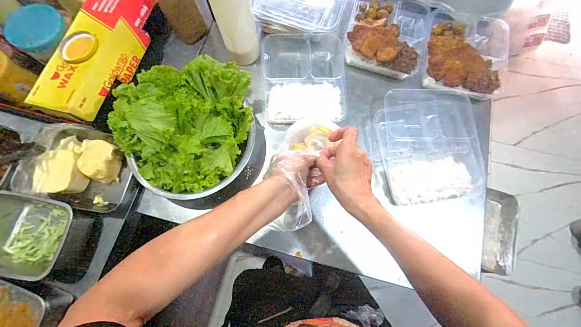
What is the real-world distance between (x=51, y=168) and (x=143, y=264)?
1.340 feet

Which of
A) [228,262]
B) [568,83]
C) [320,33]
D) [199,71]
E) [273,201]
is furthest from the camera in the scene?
[568,83]

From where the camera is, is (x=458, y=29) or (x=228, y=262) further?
(x=228, y=262)

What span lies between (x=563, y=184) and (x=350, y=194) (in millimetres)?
1790

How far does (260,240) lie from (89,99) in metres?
0.430

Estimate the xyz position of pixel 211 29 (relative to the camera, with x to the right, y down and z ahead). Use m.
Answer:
(-0.201, -0.341, 0.648)

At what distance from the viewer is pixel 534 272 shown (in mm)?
1406

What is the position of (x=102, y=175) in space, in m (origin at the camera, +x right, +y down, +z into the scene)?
(-0.373, 0.024, 0.504)

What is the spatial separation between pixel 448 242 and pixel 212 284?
3.557 feet

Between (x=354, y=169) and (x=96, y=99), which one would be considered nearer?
(x=354, y=169)

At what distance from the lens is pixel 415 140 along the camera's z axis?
1.828 feet

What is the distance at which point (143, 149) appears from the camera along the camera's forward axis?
444 millimetres

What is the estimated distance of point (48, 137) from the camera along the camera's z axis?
508 mm

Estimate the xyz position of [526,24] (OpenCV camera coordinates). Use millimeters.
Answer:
(1496, -877, 1606)

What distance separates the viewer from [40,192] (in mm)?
480

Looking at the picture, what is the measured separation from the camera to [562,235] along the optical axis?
1.382 m

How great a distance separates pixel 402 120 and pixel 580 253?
1.555 m

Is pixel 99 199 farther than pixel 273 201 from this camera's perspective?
Yes

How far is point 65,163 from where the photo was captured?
1.626 ft

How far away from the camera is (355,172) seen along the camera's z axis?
35.0cm

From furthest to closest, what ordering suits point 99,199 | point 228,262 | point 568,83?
point 568,83, point 228,262, point 99,199

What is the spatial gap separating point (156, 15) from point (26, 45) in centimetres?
25.3

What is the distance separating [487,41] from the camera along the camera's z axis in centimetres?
66.6
